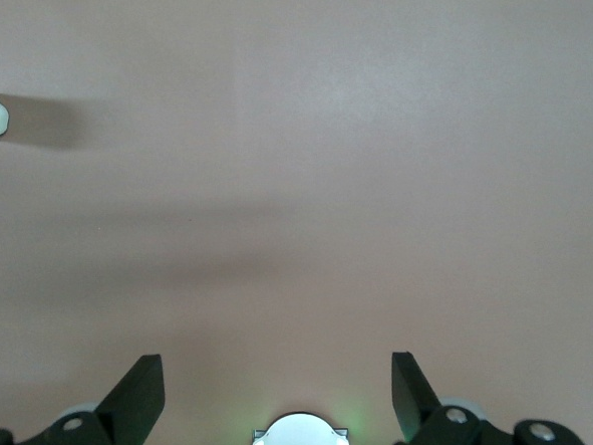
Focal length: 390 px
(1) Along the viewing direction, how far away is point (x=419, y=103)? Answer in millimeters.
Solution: 633 millimeters
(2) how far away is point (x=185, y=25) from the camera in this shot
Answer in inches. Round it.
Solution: 24 inches
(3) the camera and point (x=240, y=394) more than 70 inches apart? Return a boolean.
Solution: False
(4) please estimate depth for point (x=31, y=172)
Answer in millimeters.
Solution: 657 millimeters
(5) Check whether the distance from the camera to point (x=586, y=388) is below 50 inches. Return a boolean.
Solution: True
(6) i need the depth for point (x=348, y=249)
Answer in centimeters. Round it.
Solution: 69 centimeters
